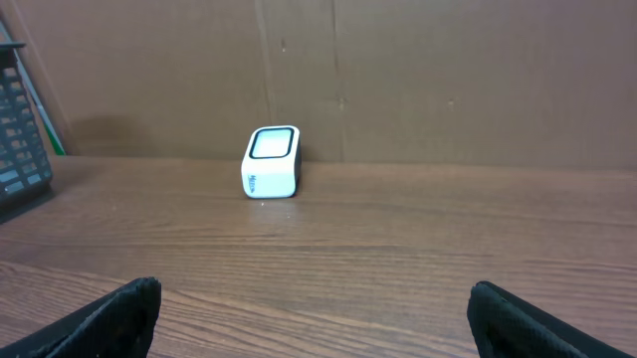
**Which is farther away in this picture, point <349, 185> or point <307, 246>? Return JSON.**
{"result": "point <349, 185>"}

**Can you see whether point <180, 130> or point <495, 259> is farther from the camera? Return JSON.**
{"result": "point <180, 130>"}

**I need to know which is nearer the camera, point <340, 170> or point <306, 303>. Return JSON.**
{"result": "point <306, 303>"}

**What's the camera depth reading for point <75, 192>? Answer in centimetres. Return JSON.**
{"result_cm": 65}

**Estimate how far point <75, 192> lies from point <349, 185> in the physical scene. Answer in centimetres. Return JSON.**
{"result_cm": 56}

